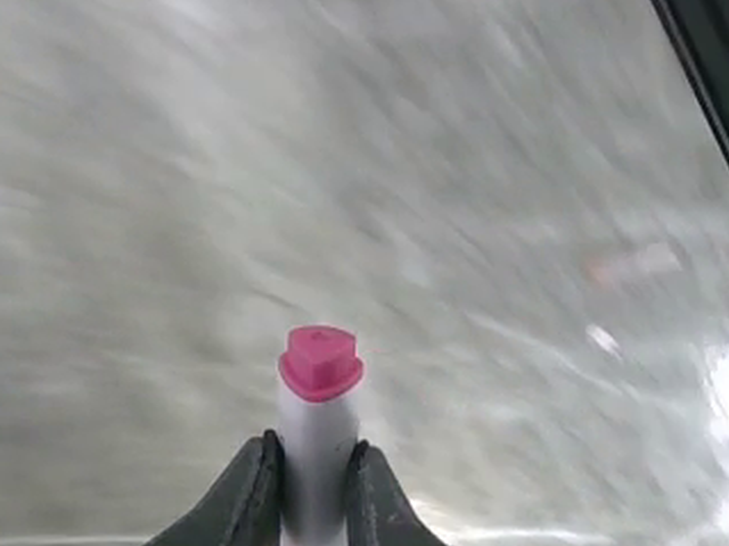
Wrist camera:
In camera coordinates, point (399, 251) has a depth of 37.3 cm.
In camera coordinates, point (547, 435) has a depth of 36.3 cm.
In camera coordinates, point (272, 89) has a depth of 38.3 cm.
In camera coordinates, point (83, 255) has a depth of 39.1 cm.
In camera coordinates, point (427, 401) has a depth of 36.9 cm.
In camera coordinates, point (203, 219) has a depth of 38.4 cm.
